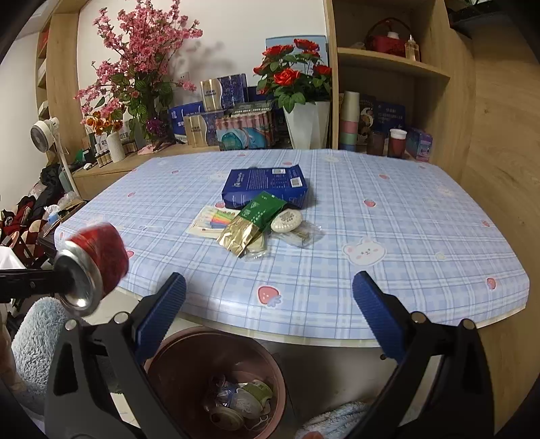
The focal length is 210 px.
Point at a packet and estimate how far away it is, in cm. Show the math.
Position in the image: (252, 221)
Edges: (226, 248), (275, 196)
Span in the image = √((275 − 226)² + (248 − 196)²) = 71 px
Physical span ≈ 11.3 cm
Depth = focal length × physical span ÷ span in the image = 210 × 11.3 ÷ 71 = 33.4 cm
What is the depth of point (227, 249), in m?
0.30
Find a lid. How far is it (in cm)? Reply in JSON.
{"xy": [400, 134], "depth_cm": 58.7}
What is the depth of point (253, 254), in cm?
29.3
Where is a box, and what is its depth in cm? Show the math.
Position in the image: (286, 183)
Edges: (223, 187), (307, 186)
Span in the image = √((307 − 223)² + (187 − 186)²) = 84 px
Physical span ≈ 15.3 cm
Depth = focal length × physical span ÷ span in the image = 210 × 15.3 ÷ 84 = 38.2 cm
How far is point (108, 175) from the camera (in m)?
0.97
